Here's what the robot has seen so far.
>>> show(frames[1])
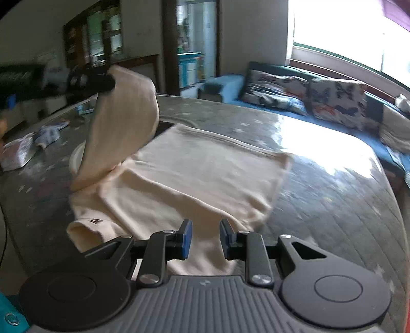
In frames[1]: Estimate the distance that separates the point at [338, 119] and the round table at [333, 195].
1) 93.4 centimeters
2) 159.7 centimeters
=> 2
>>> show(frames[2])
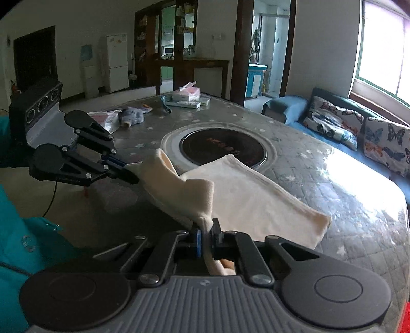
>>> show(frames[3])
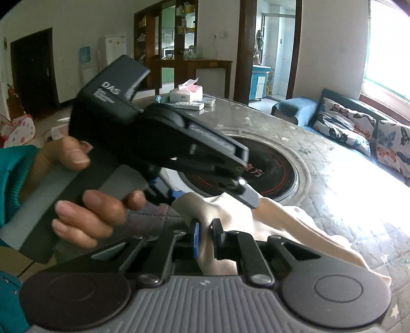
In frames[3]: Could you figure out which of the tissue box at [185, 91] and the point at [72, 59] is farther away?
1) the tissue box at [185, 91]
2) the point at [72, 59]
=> 2
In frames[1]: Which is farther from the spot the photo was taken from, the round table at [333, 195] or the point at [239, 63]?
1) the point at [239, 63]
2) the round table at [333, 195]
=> 1
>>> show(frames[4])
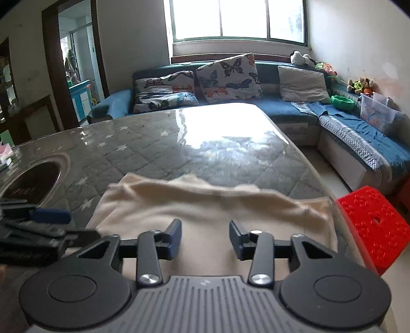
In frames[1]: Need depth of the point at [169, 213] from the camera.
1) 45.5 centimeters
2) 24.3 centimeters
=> 2
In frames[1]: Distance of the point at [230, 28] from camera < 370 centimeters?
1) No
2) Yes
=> 2
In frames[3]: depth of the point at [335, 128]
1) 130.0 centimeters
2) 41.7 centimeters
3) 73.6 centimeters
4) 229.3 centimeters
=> 1
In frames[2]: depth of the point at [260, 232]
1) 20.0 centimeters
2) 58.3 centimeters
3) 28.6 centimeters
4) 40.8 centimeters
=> 3
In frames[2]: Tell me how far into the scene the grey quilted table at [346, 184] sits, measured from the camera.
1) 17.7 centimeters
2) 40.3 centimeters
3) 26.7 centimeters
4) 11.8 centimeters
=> 2
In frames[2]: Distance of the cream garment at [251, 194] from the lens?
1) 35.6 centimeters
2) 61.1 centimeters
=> 1
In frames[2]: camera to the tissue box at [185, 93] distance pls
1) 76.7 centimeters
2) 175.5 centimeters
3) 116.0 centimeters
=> 1
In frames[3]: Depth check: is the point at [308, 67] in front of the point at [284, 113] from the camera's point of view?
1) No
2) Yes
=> 1
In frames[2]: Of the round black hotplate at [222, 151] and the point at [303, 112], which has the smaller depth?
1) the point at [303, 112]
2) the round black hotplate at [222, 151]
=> 2
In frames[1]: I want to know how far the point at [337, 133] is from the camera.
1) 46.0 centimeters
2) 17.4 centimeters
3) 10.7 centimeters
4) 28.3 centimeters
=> 1
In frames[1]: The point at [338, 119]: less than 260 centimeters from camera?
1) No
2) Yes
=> 2
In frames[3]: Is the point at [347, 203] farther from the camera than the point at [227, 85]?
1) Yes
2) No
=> 2
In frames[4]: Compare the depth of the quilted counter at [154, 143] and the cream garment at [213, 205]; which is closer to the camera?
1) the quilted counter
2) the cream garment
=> 2
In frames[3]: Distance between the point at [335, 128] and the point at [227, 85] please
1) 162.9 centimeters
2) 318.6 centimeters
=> 1
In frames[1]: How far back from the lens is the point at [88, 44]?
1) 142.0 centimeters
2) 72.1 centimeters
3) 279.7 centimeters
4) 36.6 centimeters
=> 3
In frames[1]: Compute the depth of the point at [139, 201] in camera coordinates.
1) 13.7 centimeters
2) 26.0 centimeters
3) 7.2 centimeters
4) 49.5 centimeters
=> 2
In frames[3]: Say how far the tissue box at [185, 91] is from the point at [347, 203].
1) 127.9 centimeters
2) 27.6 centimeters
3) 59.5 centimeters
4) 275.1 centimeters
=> 3
